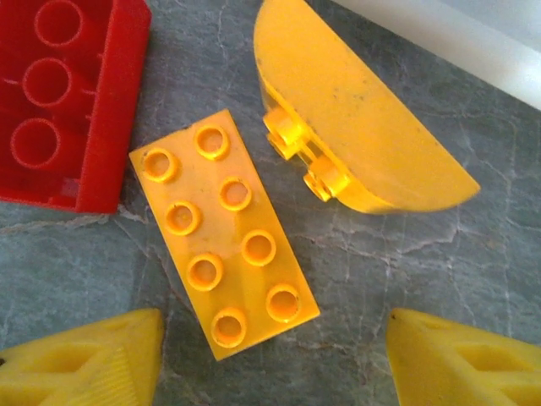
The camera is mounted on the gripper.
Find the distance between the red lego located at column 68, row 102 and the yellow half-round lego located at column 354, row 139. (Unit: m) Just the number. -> 0.073
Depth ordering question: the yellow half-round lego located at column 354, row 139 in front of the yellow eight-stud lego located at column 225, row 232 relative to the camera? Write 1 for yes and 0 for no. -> 1
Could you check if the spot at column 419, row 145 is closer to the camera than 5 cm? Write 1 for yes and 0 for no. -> 0
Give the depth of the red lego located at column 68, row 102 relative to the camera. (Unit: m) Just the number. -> 0.084
